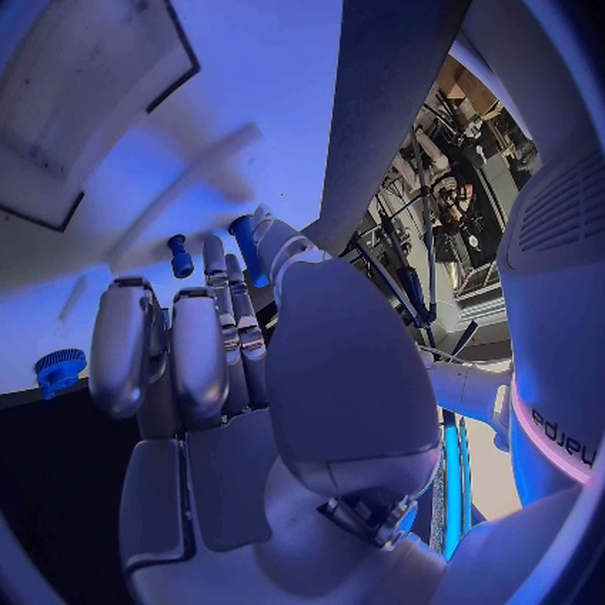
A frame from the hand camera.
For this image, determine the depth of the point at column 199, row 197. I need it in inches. 4 inches.
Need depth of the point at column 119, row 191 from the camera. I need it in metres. 0.06 metres.
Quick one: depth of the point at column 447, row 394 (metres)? 0.37 metres.
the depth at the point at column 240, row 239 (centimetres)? 13 centimetres.
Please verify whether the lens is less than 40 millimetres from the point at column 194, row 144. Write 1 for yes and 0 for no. 0
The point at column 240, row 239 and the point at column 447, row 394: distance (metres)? 0.50 metres.
